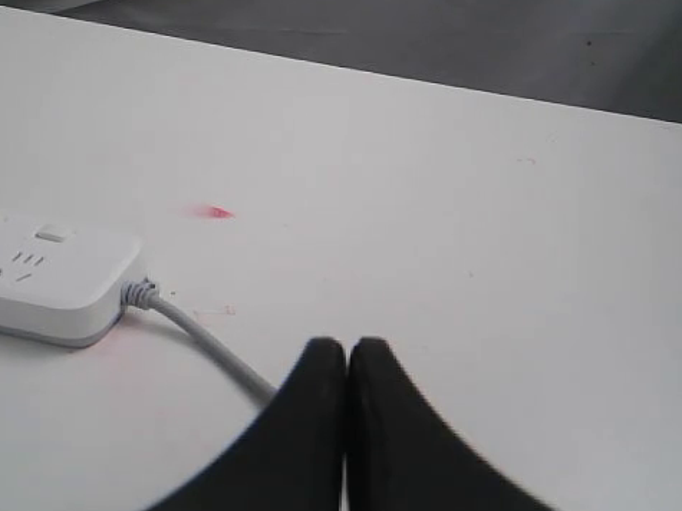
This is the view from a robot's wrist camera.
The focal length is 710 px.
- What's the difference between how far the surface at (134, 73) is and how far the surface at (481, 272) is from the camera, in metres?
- 0.200 m
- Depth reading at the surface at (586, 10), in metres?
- 1.112 m
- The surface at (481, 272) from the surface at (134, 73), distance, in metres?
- 0.387 m
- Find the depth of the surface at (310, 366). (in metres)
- 0.105 m
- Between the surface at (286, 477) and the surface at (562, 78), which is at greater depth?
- The surface at (562, 78)
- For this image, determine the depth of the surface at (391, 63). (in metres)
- 1.230 m
